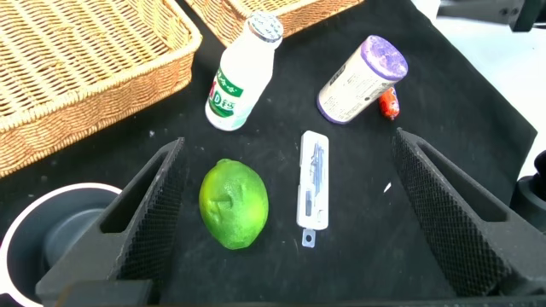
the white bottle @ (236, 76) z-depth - 25.2 cm
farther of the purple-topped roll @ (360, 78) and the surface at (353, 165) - the surface at (353, 165)
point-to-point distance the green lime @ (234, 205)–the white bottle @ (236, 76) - 11.6 cm
